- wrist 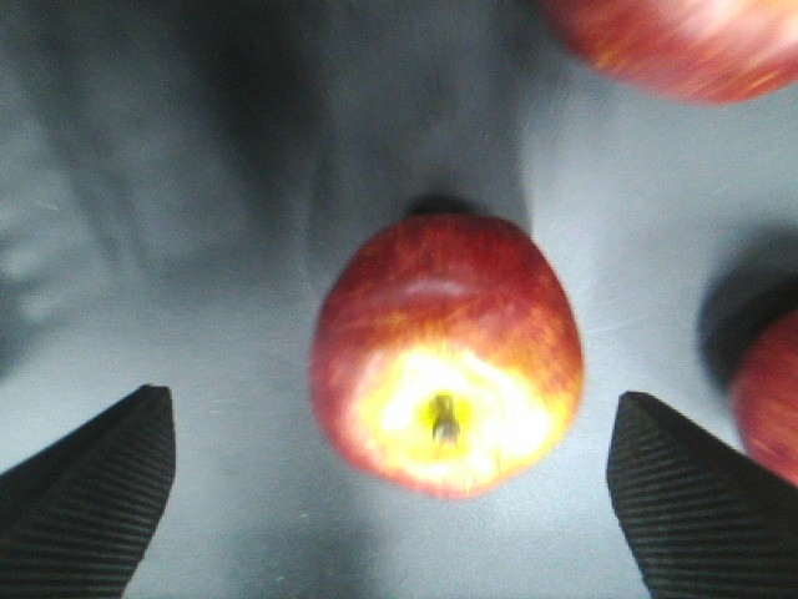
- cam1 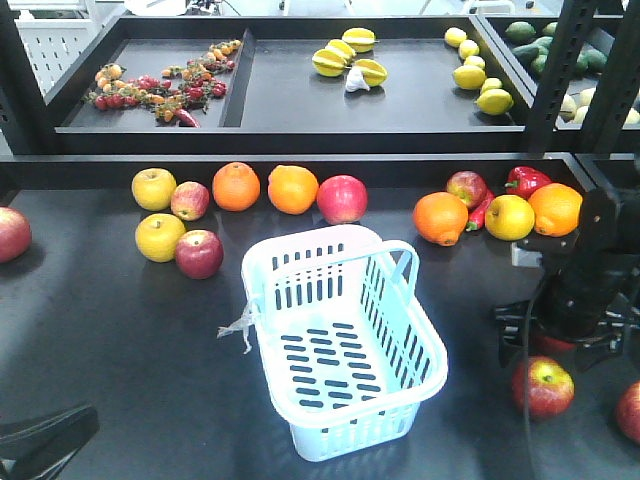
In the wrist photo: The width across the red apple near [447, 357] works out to 6.9 cm.
